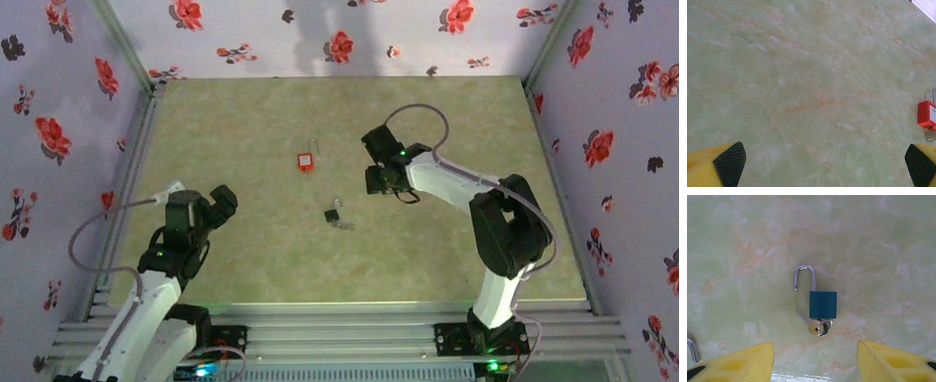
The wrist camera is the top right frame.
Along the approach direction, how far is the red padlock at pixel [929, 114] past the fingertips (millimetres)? 171 mm
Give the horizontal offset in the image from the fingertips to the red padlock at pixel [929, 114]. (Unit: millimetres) right by 184 mm
